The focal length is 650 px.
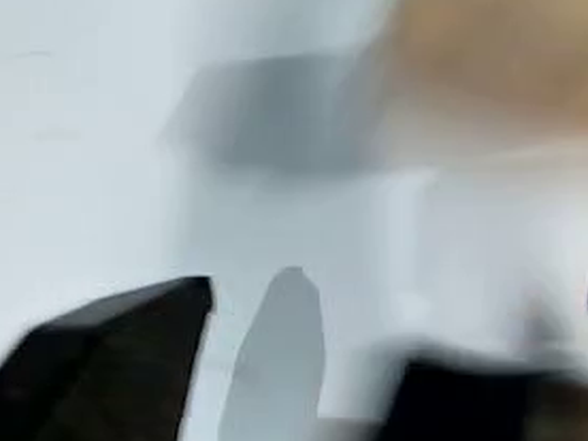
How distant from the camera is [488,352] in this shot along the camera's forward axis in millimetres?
113

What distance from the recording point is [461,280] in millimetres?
122

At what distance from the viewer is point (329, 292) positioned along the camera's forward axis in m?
0.13

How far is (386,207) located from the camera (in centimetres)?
13.7

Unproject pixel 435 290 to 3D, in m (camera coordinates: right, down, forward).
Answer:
(0.027, 0.014, 0.123)

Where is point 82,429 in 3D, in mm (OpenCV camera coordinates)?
(-21, 21, 70)

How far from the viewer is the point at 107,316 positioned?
82 mm

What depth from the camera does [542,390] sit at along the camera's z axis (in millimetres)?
105

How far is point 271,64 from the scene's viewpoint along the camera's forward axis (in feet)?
0.55

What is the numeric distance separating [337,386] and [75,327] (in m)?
0.06

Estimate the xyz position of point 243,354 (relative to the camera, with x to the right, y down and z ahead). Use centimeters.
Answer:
(-1.0, 2.7, 13.3)

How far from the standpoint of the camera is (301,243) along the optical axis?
0.14 meters

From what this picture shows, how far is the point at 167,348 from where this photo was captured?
92 millimetres
